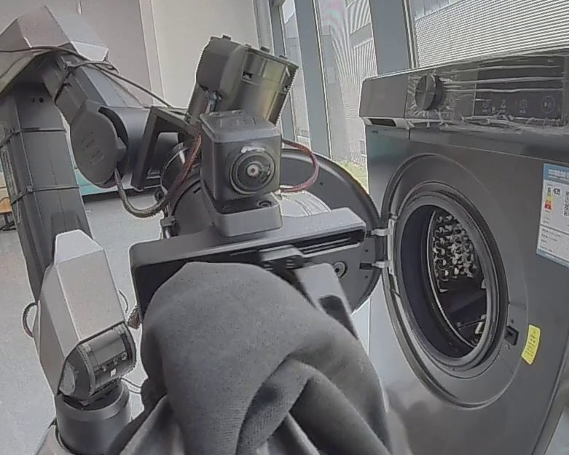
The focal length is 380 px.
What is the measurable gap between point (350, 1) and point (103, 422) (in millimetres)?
2450

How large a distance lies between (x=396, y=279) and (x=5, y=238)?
11.580 feet

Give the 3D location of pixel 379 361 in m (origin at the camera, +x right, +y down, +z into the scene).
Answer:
(0.252, 0.348, 0.968)

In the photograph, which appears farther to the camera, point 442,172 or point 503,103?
point 442,172

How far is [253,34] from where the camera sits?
4.314 m

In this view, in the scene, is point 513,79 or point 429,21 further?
point 429,21

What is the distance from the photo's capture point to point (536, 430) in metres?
0.440

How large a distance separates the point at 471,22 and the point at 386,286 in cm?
99.3

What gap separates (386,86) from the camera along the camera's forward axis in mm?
720

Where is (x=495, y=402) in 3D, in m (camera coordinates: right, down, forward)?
(0.327, 0.268, 0.528)

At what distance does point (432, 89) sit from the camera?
1.859ft

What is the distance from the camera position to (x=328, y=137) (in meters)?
3.055

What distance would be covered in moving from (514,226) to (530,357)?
0.171m

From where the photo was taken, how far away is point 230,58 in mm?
204

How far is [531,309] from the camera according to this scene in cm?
44.9

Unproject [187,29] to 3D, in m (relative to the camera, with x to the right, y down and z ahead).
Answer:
(-1.142, -2.442, 4.176)

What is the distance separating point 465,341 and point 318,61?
270.9cm

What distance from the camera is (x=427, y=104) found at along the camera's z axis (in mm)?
587

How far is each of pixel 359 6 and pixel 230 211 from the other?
7.504ft

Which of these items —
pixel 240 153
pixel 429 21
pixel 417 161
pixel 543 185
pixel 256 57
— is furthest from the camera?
pixel 429 21

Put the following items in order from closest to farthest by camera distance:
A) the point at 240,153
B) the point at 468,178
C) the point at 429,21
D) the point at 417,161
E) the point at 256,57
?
the point at 240,153
the point at 256,57
the point at 468,178
the point at 417,161
the point at 429,21

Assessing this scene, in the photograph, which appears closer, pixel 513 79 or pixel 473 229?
pixel 513 79

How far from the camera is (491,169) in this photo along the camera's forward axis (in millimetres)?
483
